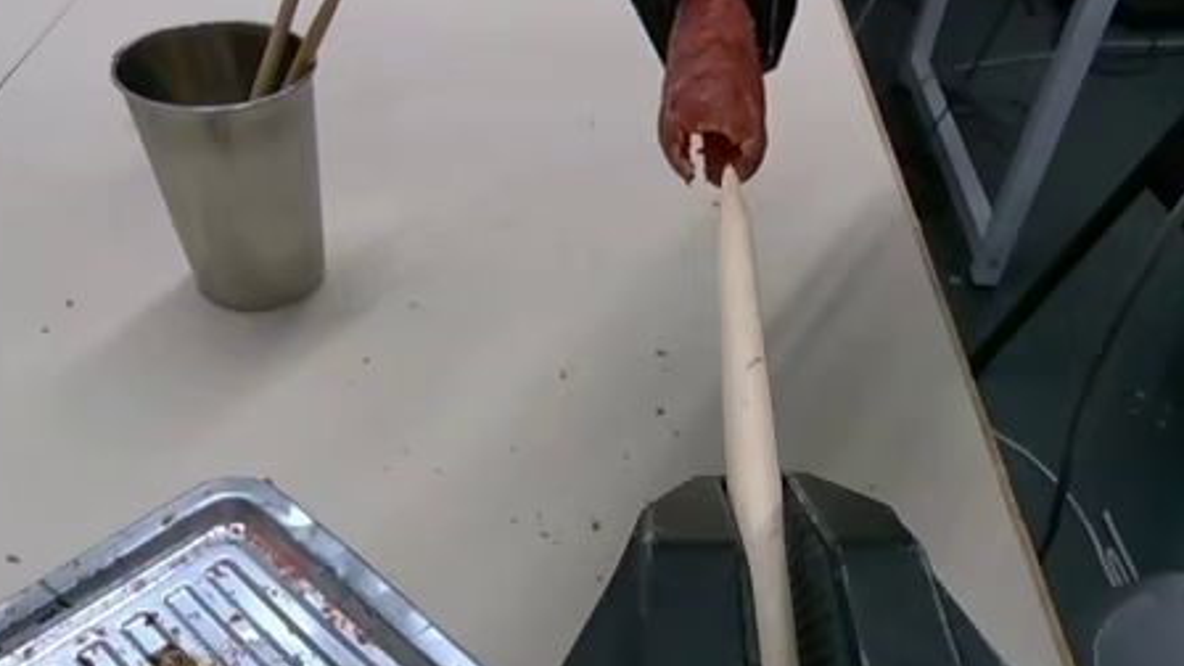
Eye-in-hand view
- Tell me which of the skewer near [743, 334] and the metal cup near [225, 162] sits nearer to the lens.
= skewer
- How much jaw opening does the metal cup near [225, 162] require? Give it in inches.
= 2.1
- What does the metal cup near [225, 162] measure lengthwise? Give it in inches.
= 3.8
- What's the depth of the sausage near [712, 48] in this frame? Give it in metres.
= 0.166
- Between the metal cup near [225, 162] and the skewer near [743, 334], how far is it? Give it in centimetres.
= 28.2
